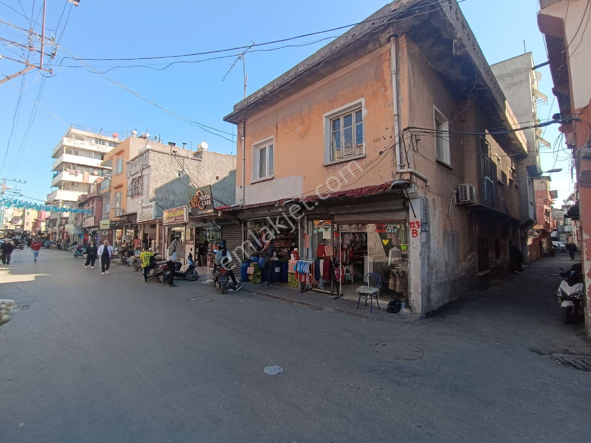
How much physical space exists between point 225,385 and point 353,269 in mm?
8038

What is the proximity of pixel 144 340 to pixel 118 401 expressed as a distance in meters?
2.09

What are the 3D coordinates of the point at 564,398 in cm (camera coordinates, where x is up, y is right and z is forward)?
(-215, 328, 349)

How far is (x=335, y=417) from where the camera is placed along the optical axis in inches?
118

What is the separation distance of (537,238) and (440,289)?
29555mm

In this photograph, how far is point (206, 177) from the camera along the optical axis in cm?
2445

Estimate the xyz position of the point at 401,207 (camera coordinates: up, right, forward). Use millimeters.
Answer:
(359, 2783, 7516)

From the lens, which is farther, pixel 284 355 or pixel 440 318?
pixel 440 318

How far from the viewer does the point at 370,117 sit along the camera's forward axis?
826 cm

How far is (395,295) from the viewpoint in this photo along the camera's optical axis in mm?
8141

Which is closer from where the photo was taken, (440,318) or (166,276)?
(440,318)

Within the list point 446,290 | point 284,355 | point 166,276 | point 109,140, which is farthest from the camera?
point 109,140

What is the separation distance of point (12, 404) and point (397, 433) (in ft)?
13.7

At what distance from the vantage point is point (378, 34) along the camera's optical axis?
780 cm

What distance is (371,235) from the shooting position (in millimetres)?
8852

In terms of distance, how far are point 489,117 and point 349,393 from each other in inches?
519

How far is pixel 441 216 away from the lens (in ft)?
28.3

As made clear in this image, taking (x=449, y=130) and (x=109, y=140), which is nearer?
(x=449, y=130)

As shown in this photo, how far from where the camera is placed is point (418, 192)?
23.9 ft

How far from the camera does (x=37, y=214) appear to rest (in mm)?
77688

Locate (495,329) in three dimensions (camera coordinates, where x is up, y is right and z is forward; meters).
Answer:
(-2.39, 4.43, 6.34)

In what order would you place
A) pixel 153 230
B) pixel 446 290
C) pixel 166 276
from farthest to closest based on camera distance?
pixel 153 230 → pixel 166 276 → pixel 446 290

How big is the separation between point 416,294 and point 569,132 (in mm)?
6629
